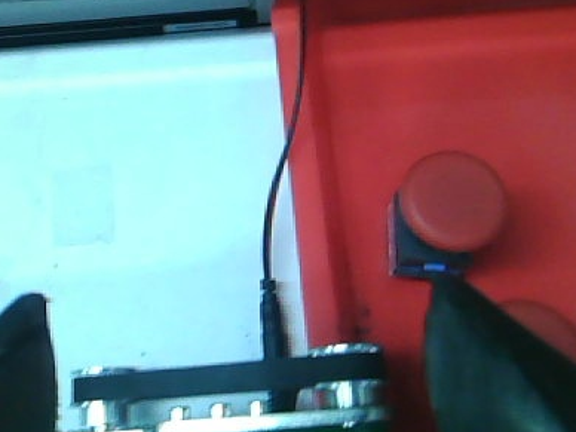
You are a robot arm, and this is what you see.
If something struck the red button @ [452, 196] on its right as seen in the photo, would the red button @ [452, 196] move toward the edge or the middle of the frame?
the middle
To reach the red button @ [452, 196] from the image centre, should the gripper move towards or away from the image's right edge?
towards
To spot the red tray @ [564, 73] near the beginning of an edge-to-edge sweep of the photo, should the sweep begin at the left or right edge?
right
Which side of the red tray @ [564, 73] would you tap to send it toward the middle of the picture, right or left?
right
